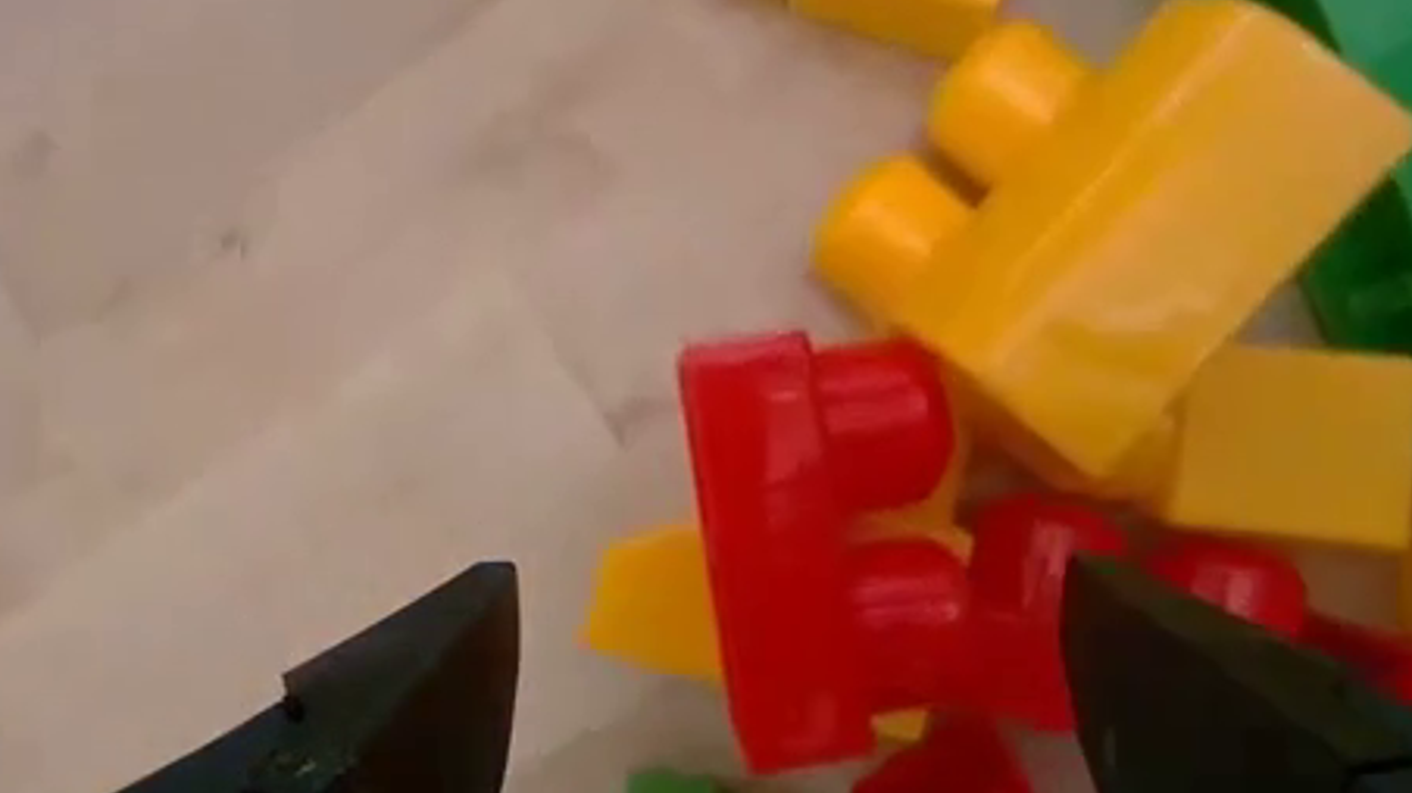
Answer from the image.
Question: Is the glossy yellow-orange plastic brick @ (1179, 167) or the yellow block @ (1297, 466) longer in real life?
Answer: The glossy yellow-orange plastic brick

Question: Given the yellow block @ (1297, 466), is the glossy yellow-orange plastic brick @ (1179, 167) down or up from it in the picture?
Answer: Up

